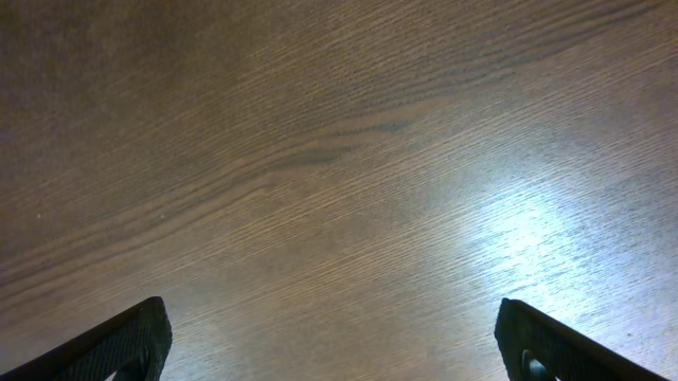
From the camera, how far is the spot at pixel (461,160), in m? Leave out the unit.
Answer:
0.234
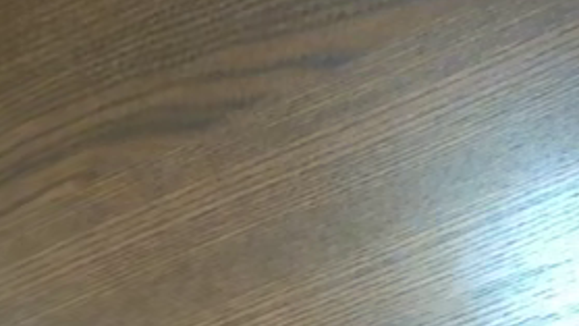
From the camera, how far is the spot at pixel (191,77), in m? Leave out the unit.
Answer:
0.228
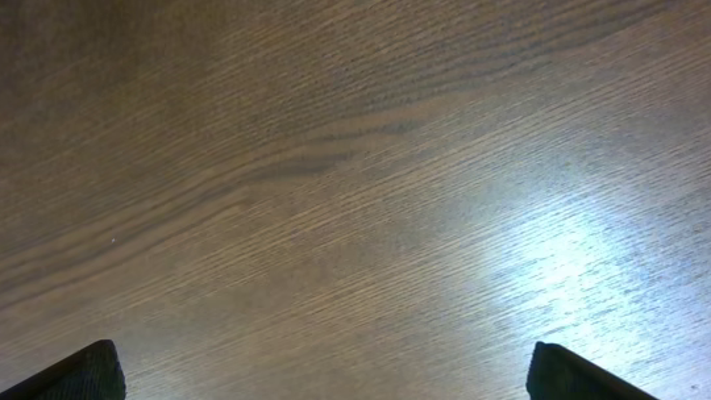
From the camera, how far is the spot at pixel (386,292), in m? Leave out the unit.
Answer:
0.255
